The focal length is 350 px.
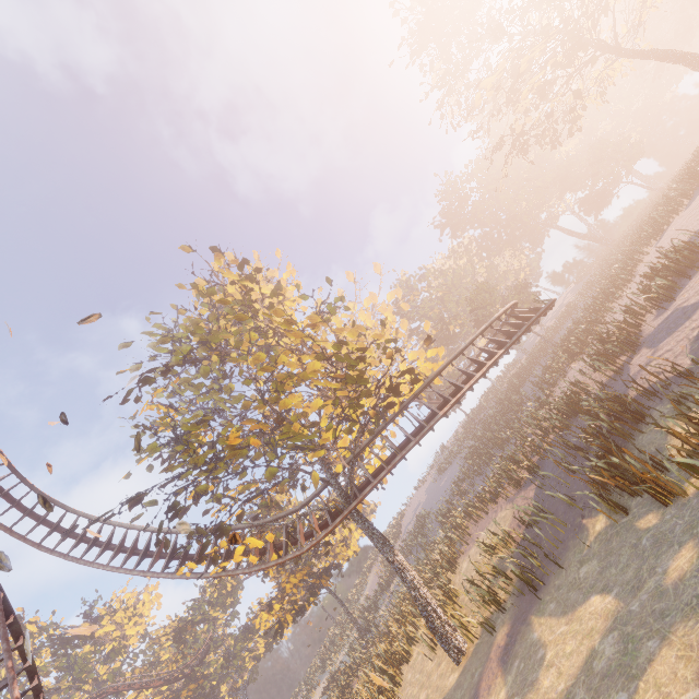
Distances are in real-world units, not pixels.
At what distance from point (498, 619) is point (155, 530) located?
58.4 ft

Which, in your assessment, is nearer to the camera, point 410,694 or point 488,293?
point 410,694

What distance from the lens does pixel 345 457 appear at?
22797 millimetres

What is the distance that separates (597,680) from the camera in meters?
5.80

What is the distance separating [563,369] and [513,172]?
1814 inches

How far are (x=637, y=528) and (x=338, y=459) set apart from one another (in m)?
16.7

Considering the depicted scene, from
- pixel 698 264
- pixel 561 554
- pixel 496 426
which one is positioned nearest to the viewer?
pixel 561 554

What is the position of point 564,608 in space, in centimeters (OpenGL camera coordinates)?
(545, -658, -887)

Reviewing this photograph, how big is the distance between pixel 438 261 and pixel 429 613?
55.1 m

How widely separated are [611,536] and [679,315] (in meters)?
9.35

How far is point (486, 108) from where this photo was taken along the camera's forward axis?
74.0m

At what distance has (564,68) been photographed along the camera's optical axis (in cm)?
2448

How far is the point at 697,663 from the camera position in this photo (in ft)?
14.3

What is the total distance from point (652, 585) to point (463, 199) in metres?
64.9

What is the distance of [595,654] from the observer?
20.9 feet

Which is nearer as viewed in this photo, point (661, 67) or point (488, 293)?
point (488, 293)

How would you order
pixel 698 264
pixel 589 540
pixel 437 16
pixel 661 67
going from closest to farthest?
pixel 589 540
pixel 698 264
pixel 437 16
pixel 661 67

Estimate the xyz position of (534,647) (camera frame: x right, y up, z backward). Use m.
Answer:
(4.69, -7.54, -8.85)

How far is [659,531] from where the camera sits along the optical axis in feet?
24.7

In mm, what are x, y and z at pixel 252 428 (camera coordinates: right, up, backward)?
(-3731, -3057, -13492)

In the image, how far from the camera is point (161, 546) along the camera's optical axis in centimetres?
1955

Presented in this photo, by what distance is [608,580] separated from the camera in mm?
7945

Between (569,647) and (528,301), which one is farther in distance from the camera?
(528,301)
